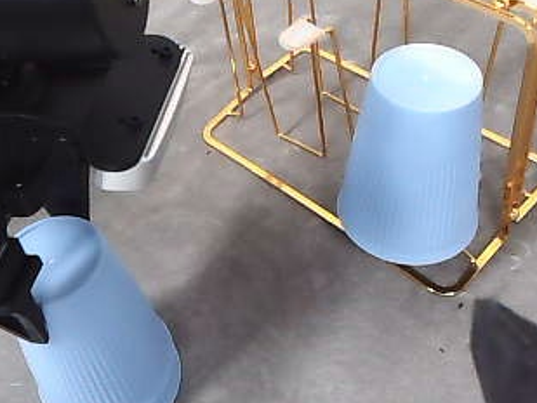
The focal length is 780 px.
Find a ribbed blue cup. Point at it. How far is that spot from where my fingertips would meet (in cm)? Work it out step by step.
Where the fingertips would meet: at (211, 328), depth ≈ 12.3 cm
Ribbed blue cup: at (108, 363), depth ≈ 41.3 cm
Forward = object depth − fingertip depth = 41.3 − 12.3 = 29.0 cm
Right of the fingertips ≈ -5.2 cm
Down from the fingertips ≈ 8.9 cm
Straight-line distance = √(forward² + right² + down²) = √(29.0² + (-5.2)² + 8.9²) = 30.8 cm
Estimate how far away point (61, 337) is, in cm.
39.0
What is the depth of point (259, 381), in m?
0.466
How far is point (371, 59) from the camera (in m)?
0.633
